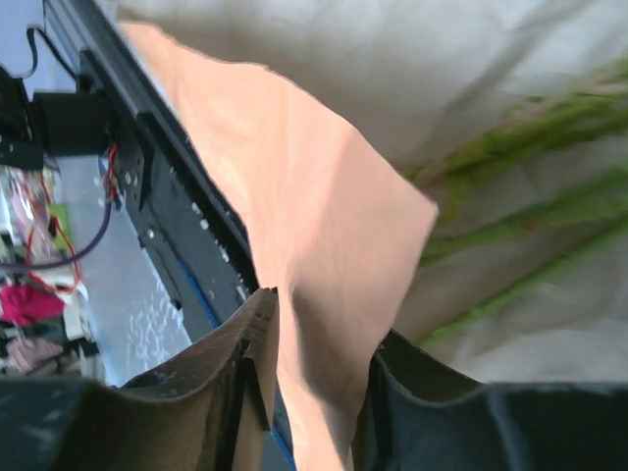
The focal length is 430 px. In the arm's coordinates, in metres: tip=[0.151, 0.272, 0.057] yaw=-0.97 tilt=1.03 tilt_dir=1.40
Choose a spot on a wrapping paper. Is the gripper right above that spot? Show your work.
Wrapping paper: pixel (417, 66)
Going straight down, the gripper lands at: (388, 272)
Gap right in the picture ≈ 0.012 m
Gap up in the picture ≈ 0.079 m
Picture right, in the arm's axes = (cos(yaw), sin(yaw)) = (cos(-0.97), sin(-0.97)) = (0.565, -0.825)
Picture up, in the arm's axes = (-sin(yaw), cos(yaw)) = (0.825, 0.565)
Move = gap right × picture right + gap up × picture up = 0.012 × (0.565, -0.825) + 0.079 × (0.825, 0.565) = (0.072, 0.035) m
New position = tip + move = (0.151, 0.272) + (0.072, 0.035) = (0.223, 0.307) m
Length of the move = √(0.072² + 0.035²) = 0.080 m
Lined up (within 0.02 m)? 0.080 ≥ 0.02, so no
